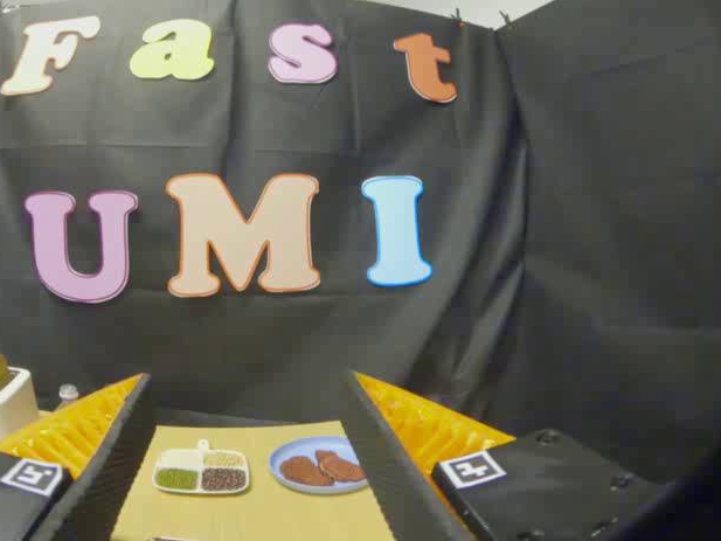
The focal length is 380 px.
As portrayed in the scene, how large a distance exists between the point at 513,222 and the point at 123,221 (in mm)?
983

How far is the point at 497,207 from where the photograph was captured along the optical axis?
3.246 feet

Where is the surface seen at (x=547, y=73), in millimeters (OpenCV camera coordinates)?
(603, -609, 882)

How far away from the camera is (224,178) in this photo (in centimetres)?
81.0

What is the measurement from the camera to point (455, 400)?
927mm

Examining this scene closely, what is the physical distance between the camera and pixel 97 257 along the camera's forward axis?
72.1cm

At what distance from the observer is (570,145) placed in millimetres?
857

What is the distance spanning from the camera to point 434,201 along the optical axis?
0.95 metres

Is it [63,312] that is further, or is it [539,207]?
[539,207]

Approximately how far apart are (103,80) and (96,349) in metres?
0.81

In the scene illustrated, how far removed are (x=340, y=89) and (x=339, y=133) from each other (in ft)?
0.50

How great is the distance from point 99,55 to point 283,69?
526mm

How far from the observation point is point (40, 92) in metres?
0.64

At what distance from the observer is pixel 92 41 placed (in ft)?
2.24

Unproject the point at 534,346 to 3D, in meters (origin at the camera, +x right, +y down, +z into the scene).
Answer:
(0.478, 0.237, 0.935)

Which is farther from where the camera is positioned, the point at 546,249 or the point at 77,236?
the point at 546,249

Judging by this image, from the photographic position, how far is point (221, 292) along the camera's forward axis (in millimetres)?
804

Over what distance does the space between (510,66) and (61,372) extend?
1631mm

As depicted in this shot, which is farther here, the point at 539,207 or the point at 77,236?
the point at 539,207

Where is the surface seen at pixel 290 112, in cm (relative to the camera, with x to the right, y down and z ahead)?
(-15.7, -44.5, 85.9)

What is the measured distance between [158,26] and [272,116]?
485mm
